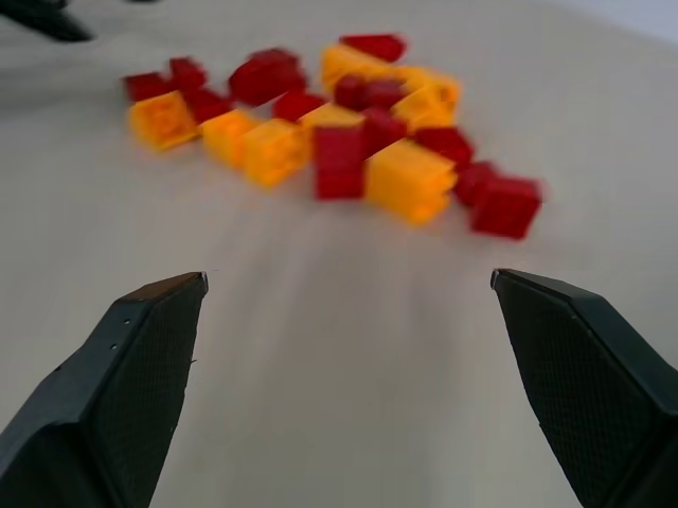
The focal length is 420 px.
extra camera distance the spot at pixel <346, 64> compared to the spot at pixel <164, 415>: 0.262 m.
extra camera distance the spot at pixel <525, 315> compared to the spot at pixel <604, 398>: 0.024 m.
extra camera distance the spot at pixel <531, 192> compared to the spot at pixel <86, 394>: 0.169 m.
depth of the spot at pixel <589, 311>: 0.071 m.
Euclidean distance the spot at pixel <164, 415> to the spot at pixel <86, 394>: 0.021 m.
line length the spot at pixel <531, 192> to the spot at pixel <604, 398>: 0.183 m.
